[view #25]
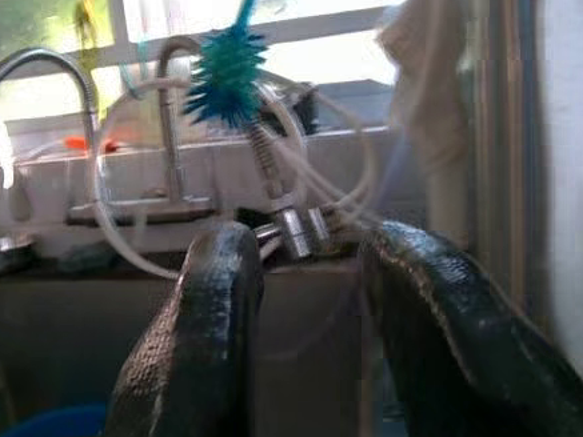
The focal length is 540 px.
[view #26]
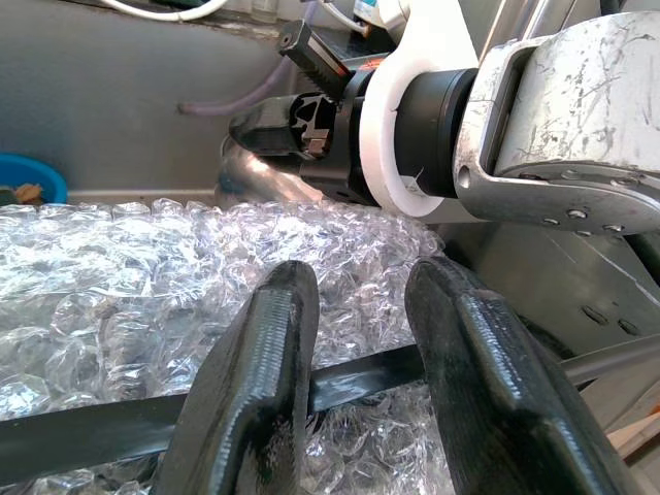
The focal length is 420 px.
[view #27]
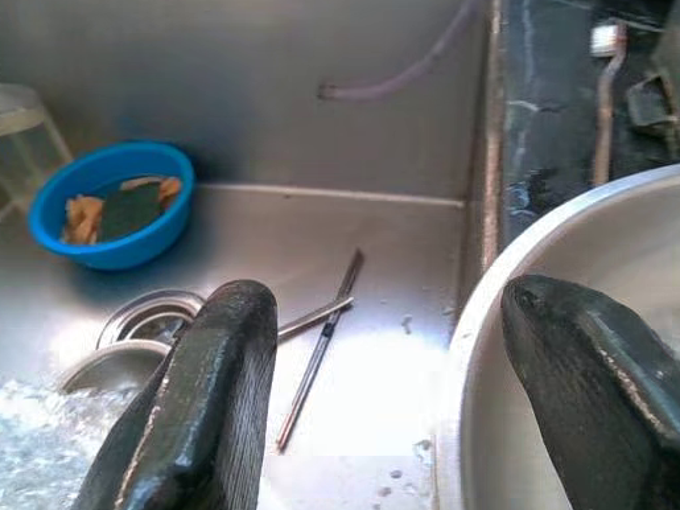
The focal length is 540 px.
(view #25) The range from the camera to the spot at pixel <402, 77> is 0.540 metres.
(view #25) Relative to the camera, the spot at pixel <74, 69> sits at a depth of 0.577 metres.
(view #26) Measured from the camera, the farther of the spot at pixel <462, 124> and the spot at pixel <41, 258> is the spot at pixel <462, 124>.
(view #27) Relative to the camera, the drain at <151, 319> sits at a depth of 0.498 metres.
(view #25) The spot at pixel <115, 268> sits 0.631 metres from the camera.
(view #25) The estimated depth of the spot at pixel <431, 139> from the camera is 0.444 metres.
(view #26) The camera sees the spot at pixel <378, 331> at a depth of 0.113 metres.
